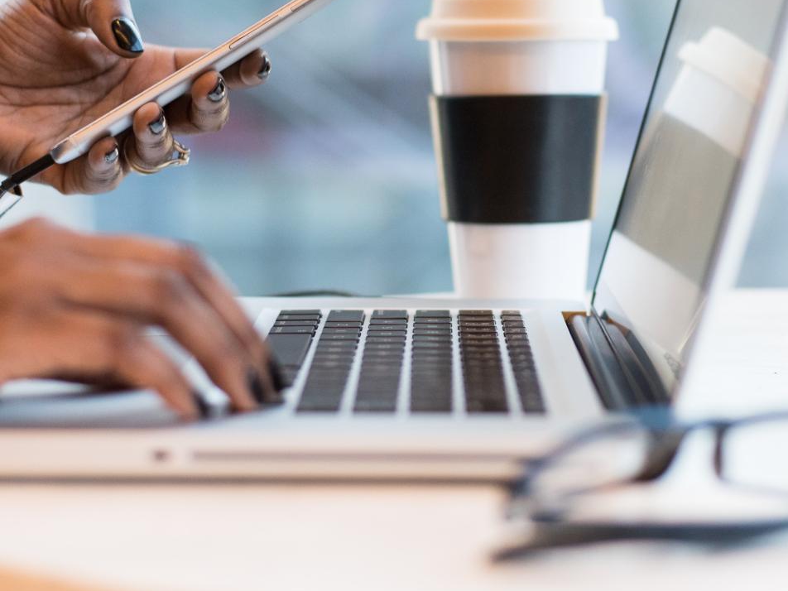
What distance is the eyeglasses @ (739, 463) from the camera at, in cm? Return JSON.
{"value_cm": 60.6}

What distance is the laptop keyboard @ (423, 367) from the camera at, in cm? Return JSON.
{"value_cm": 65.8}

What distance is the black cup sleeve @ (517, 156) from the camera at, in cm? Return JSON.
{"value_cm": 88.8}

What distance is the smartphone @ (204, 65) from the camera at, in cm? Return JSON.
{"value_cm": 77.9}

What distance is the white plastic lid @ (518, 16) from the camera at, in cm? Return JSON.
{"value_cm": 88.4}

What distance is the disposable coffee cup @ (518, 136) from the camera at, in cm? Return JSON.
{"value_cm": 88.7}

